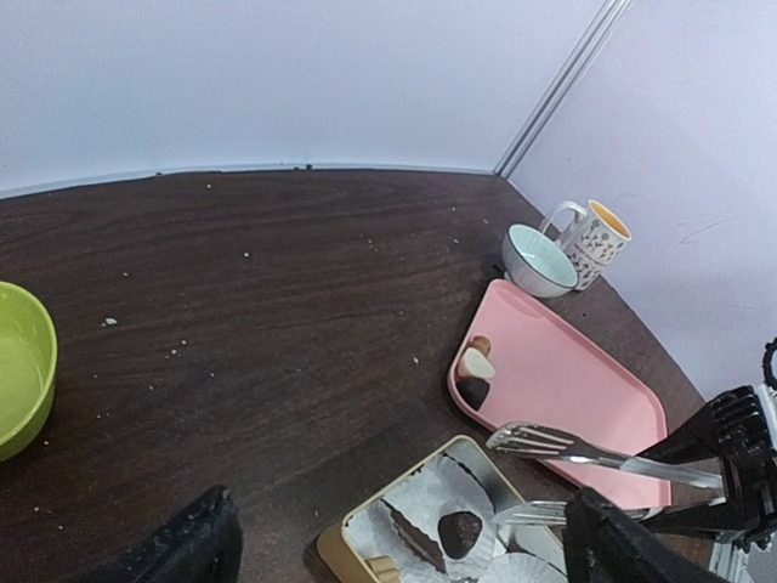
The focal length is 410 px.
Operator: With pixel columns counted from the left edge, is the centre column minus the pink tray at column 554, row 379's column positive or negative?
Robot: negative
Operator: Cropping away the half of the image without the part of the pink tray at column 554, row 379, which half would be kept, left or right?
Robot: right
